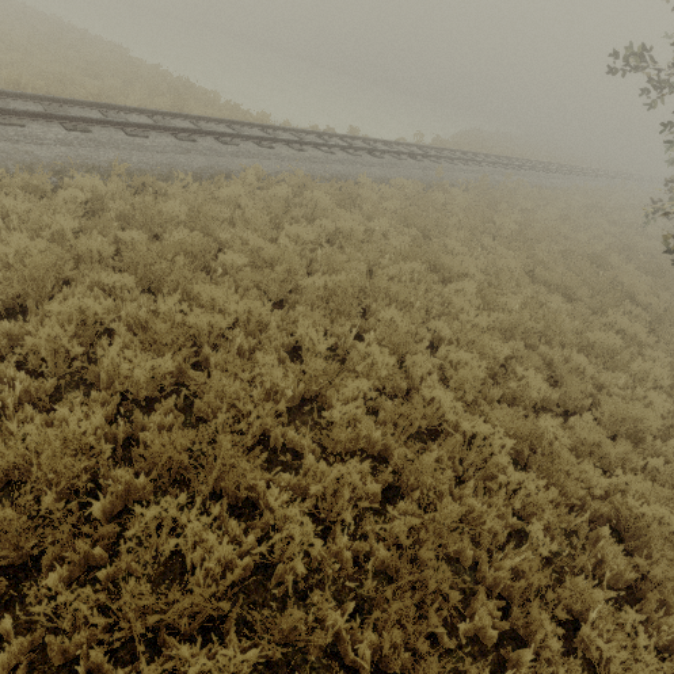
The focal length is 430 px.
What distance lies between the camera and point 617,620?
3806 millimetres

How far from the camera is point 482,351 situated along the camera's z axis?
6.72m

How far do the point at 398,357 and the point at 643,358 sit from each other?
17.4 ft

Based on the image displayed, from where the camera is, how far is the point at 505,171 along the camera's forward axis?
21.5 m

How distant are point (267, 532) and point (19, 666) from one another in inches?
71.4

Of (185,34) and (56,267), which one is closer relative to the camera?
(56,267)

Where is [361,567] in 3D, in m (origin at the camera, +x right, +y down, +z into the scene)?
(0.23, 2.06, 3.95)

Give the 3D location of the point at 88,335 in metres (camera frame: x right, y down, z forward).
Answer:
(-2.97, -0.03, 5.33)

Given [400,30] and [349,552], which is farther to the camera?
[400,30]

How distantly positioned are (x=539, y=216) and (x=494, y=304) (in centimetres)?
940

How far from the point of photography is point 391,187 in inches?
548

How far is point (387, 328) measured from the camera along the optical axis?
6547mm

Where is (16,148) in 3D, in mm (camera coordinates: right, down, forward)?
(-6070, -3600, 8364)

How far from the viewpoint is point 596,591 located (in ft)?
12.6

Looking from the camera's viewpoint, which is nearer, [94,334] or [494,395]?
[94,334]

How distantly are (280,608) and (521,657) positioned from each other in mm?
1955

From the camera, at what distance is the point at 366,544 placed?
3.84 meters

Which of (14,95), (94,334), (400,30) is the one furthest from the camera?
(400,30)

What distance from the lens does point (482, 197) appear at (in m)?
16.3

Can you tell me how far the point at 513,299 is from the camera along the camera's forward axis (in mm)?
9114

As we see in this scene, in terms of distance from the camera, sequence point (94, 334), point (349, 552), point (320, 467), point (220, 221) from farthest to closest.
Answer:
1. point (220, 221)
2. point (94, 334)
3. point (320, 467)
4. point (349, 552)

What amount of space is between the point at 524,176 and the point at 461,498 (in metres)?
22.3

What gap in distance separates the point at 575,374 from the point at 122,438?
22.7ft
